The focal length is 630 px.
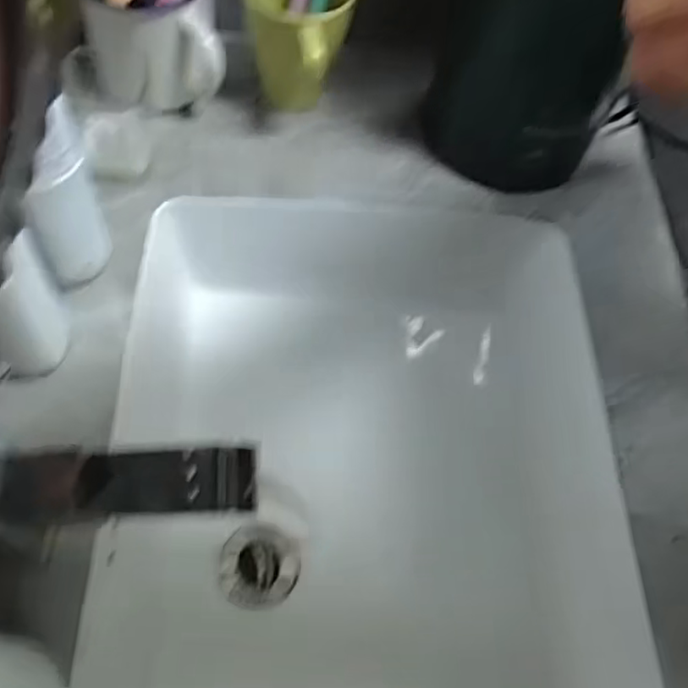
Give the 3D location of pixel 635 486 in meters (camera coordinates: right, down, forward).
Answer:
(0.185, 0.091, 0.426)

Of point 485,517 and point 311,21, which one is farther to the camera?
point 485,517

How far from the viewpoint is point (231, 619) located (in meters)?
0.45

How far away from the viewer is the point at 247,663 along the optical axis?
44.1cm

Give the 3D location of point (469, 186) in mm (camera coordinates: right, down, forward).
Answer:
(98, -125, 515)

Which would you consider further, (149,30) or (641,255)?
(641,255)

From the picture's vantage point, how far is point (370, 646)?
18.47 inches

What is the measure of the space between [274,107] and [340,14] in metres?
0.11

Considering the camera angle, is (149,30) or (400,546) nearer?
(149,30)

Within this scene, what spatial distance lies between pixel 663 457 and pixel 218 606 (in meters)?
0.32

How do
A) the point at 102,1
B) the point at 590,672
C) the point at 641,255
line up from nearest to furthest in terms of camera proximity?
the point at 102,1 → the point at 590,672 → the point at 641,255

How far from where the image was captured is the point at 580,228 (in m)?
0.52

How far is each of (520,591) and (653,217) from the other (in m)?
0.31

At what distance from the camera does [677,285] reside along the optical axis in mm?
501

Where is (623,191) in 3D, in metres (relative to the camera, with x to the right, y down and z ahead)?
(0.226, -0.125, 0.541)

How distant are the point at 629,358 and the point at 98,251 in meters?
0.37

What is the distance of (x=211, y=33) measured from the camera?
46.0 centimetres

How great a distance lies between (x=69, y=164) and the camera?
33.9cm

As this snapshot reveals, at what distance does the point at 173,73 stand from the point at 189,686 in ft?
1.47

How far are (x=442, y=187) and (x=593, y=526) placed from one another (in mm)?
288

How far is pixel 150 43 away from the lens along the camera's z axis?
0.45 metres

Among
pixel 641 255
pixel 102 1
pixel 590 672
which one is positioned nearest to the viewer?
pixel 102 1

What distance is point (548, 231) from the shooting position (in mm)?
518
